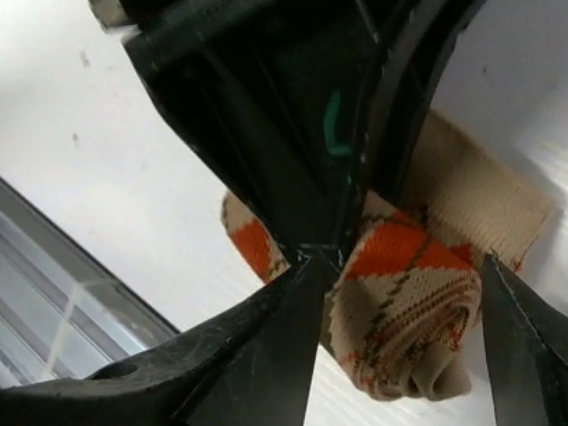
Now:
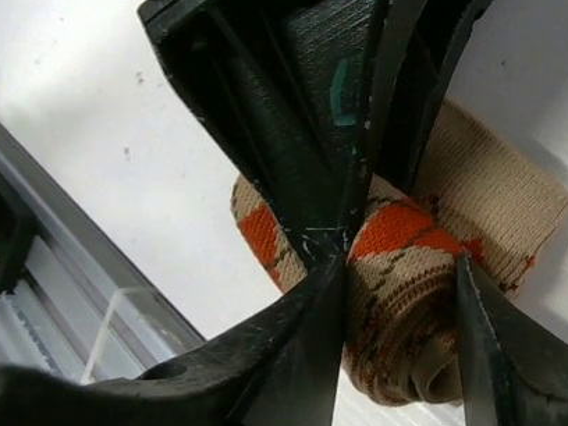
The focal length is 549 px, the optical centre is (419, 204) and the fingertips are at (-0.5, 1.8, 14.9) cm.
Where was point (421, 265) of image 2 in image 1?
[428, 287]
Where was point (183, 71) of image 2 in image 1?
[172, 102]
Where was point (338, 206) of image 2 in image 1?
[333, 226]
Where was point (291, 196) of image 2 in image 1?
[284, 215]
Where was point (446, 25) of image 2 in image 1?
[434, 46]
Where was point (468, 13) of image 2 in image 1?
[455, 30]
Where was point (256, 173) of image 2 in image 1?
[248, 192]
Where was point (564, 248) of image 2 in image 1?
[545, 249]
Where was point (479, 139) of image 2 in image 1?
[466, 151]
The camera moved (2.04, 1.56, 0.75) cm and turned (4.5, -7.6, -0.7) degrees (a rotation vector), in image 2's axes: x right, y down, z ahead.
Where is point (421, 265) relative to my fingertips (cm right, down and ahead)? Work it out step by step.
In image 1: (428, 287)
Lens distortion: small
With the camera's turn undone = (428, 287) rotated by (-4.5, 7.6, 0.7) degrees = (501, 334)
Parallax in x = 501 - 421 = 80 px
Pixels from centre = 501 - 419 = 82 px
Depth = (focal length * move right - pixels from centre * move ahead) / parallax = (549 * 2.04 - 82 * 0.75) / 80 = (1119.96 - 61.5) / 80 = 1058.46 / 80 = 13.2 cm
Right of the camera = (x - centre x) * depth / focal length = (421 - 419) * 13.2 / 549 = 0.0 cm
Down from the camera = (y - centre y) * depth / focal length = (265 - 204) * 13.2 / 549 = 1.5 cm
From the fingertips = (right, down, depth) - fingertips = (0.0, 1.5, 13.2) - (-0.5, 1.8, 14.9) = (0.5, -0.3, -1.7) cm
Between the fingers? maybe
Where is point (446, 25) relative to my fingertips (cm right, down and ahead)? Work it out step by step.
In image 1: (434, 46)
Lens distortion: small
With the camera's turn undone = (434, 46) rotated by (-4.5, 7.6, 0.7) degrees = (508, 91)
Parallax in y = 91 - 25 = 66 px
Pixels from centre = 91 - 204 = -113 px
Depth = (focal length * move down - pixels from centre * move ahead) / parallax = (549 * 1.56 - (-113) * 0.75) / 66 = (856.44 - (-84.75)) / 66 = 941.19 / 66 = 14.3 cm
Right of the camera = (x - centre x) * depth / focal length = (446 - 419) * 14.3 / 549 = 0.7 cm
Down from the camera = (y - centre y) * depth / focal length = (25 - 204) * 14.3 / 549 = -4.7 cm
From the fingertips = (right, down, depth) - fingertips = (0.7, -4.7, 14.3) - (-0.5, 1.8, 14.9) = (1.2, -6.5, -0.6) cm
Between the fingers? no
